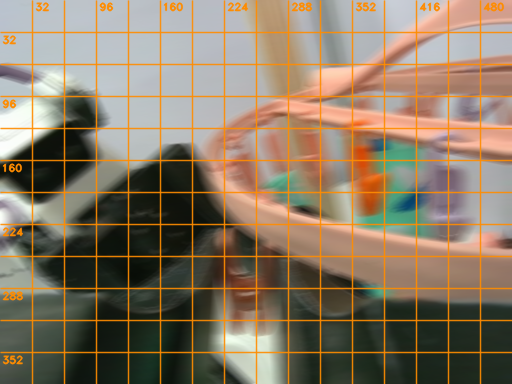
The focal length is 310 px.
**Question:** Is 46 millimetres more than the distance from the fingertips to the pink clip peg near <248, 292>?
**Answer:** Yes

